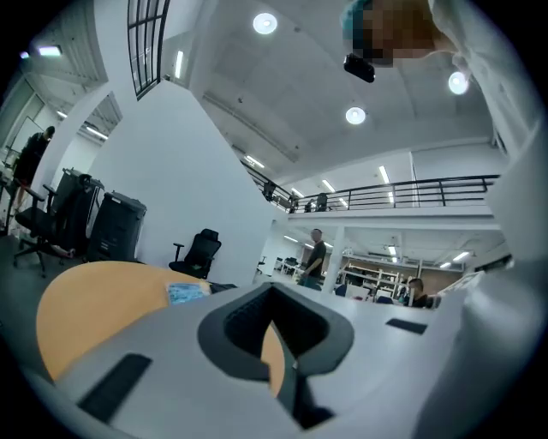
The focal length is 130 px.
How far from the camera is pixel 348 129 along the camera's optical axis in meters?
3.781

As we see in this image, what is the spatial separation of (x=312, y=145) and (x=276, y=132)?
167.7cm

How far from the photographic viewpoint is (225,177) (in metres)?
2.356

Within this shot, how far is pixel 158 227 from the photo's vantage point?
1.638 m

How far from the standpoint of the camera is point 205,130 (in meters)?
2.048

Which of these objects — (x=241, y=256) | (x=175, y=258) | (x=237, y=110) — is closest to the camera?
(x=175, y=258)

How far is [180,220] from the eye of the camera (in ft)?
6.102

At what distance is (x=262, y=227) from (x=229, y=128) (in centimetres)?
531.8

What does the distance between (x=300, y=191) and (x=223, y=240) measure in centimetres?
676.1

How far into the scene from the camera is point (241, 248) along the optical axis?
8.485ft

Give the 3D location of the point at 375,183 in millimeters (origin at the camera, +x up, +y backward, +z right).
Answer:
(1746, -5122, 4841)

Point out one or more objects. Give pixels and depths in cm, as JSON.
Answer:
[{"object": "blue packet", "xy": [188, 292], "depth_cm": 50.8}]

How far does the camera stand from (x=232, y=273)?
7.999 ft

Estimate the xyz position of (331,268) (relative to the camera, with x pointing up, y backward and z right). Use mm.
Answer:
(-1276, -3064, 1495)

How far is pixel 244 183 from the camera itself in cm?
262.1

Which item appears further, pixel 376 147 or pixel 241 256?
pixel 376 147

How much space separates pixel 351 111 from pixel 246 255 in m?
4.267

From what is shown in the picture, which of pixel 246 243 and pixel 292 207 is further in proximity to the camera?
pixel 292 207
